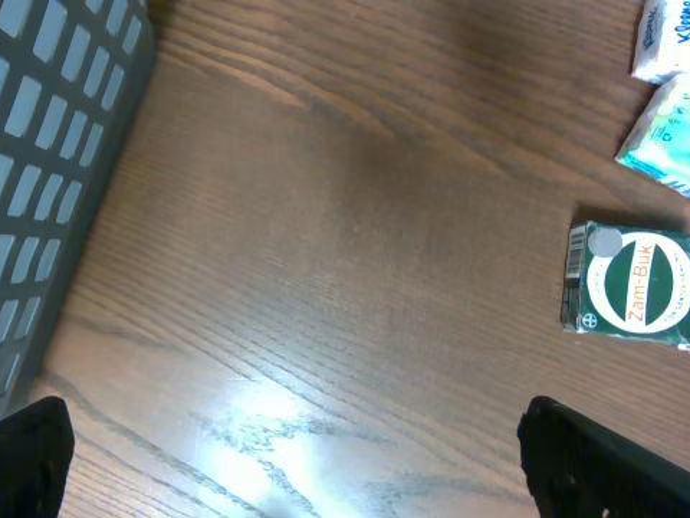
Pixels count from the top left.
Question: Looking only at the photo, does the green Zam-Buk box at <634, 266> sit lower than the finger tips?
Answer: No.

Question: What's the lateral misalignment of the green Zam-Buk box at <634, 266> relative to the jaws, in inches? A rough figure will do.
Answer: 8 in to the right.

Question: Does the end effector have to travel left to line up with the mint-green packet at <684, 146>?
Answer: No.

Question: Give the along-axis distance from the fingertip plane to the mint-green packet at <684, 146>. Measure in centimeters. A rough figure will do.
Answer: 18 cm.

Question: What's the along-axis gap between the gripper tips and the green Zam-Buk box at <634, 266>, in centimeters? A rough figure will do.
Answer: 16 cm.

